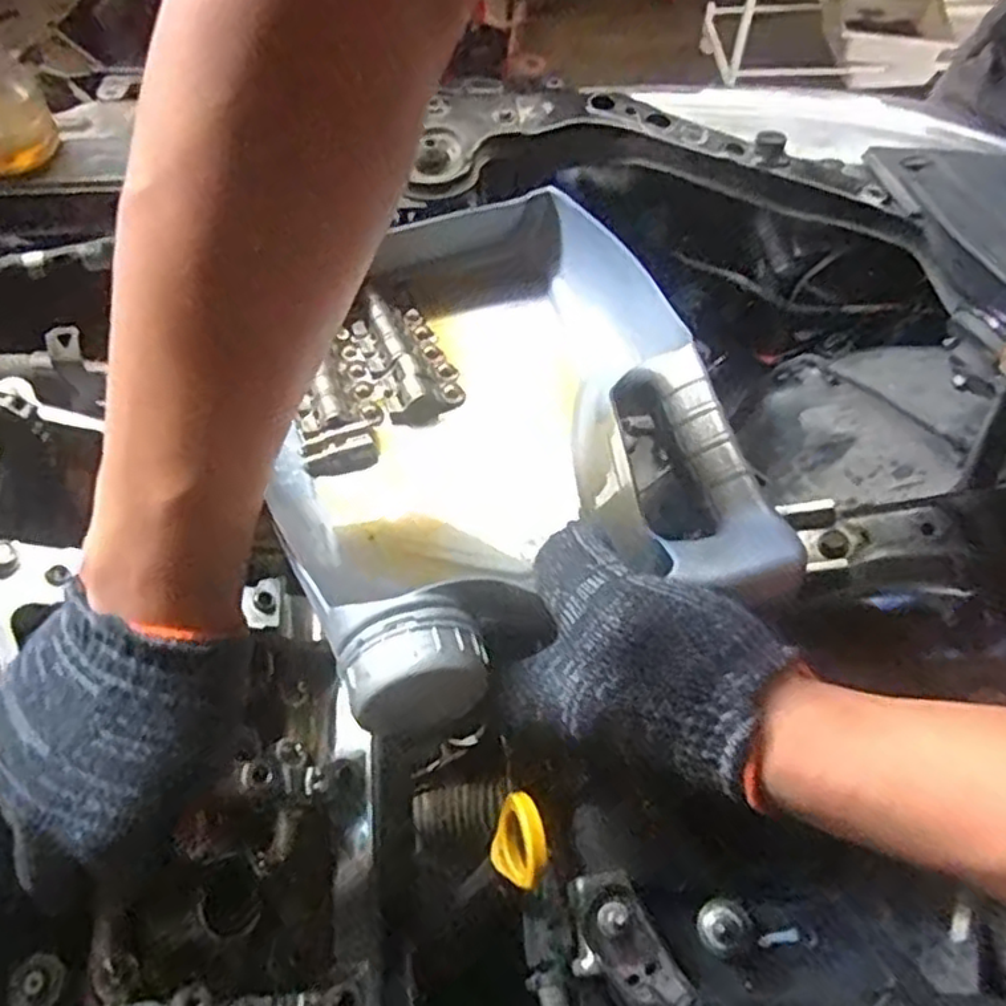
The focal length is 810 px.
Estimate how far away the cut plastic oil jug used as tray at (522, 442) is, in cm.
39.1
